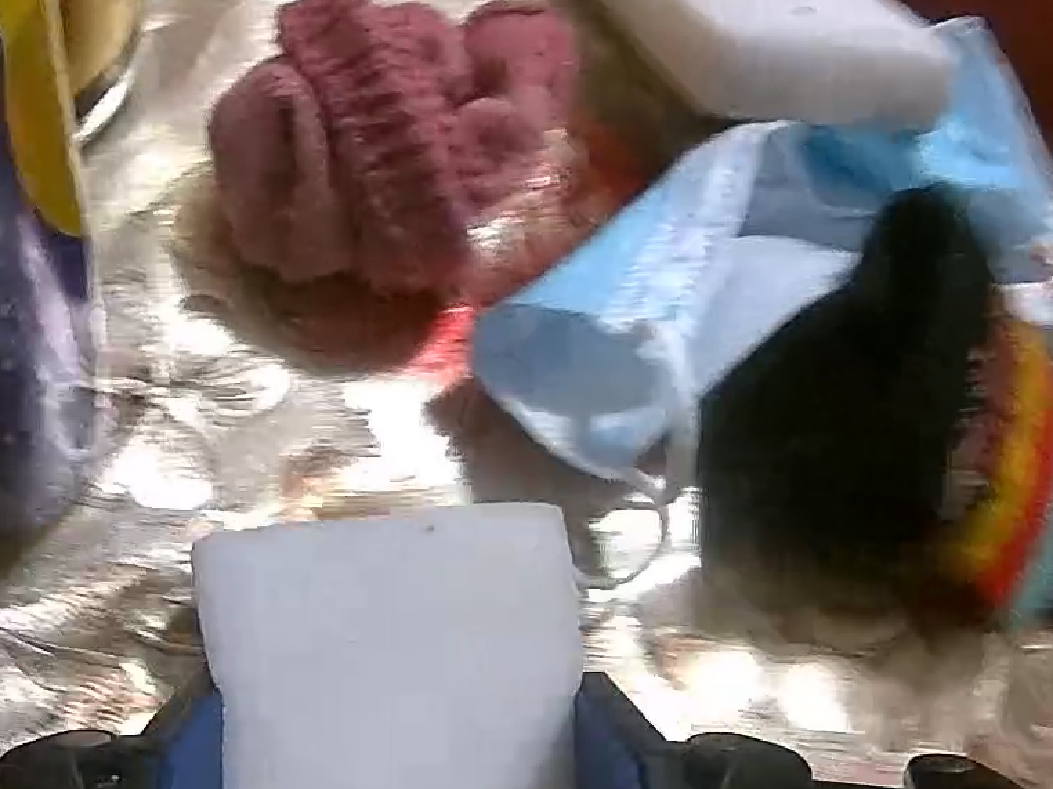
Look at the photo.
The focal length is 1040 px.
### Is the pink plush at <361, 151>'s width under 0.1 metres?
Yes

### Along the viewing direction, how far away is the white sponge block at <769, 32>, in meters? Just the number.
0.182

